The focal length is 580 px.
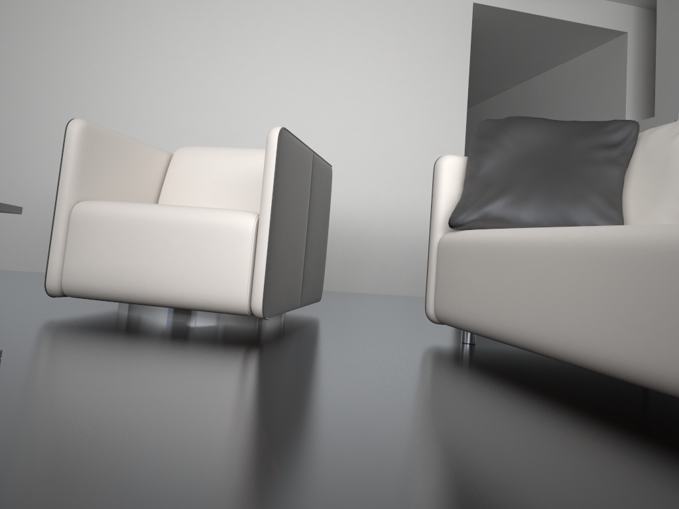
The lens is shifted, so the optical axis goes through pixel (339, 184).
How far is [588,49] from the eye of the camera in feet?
17.3

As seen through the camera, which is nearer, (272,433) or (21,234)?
(272,433)

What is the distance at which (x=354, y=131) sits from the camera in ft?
13.7

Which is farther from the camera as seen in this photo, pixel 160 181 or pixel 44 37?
pixel 44 37

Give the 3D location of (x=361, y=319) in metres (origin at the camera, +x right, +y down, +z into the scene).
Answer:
(0.09, 0.57, 2.46)

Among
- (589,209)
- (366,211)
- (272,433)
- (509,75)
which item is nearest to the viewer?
(272,433)

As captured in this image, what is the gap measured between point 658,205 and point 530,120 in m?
0.53

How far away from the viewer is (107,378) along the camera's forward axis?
1113 mm

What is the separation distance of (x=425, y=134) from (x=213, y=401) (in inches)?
137

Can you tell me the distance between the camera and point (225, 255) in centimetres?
181

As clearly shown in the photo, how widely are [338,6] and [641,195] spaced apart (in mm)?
2932

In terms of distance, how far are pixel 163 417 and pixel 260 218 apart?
95 cm

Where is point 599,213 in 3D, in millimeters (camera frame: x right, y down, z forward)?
(791, 89, 1776)

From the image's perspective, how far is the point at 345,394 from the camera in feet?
3.73

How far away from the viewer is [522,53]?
5.50 meters

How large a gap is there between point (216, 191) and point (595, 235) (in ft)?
5.22

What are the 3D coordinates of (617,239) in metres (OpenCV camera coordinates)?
(0.59, 0.12, 1.23)

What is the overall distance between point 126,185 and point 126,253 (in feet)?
1.56

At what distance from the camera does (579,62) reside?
17.8ft

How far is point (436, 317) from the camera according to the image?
202cm

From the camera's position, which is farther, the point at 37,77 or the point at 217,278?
the point at 37,77

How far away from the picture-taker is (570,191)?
1844 millimetres

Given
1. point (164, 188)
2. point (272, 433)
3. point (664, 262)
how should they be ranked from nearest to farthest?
point (272, 433), point (664, 262), point (164, 188)
